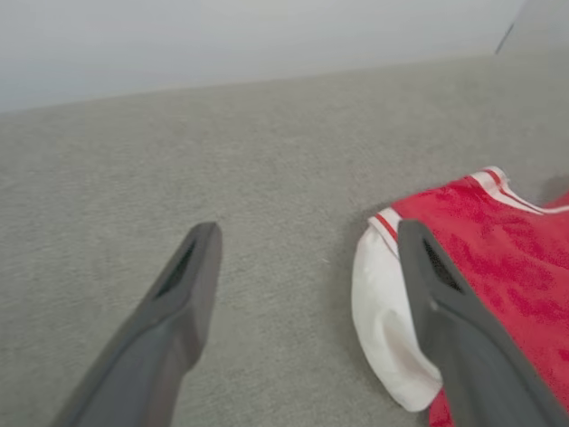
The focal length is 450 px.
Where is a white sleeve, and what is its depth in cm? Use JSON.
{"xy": [407, 373], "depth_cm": 21.6}
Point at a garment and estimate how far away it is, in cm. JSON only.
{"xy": [552, 260], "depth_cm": 24.8}
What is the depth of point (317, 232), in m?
0.29
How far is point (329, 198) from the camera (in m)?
0.31
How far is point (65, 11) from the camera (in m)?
0.42
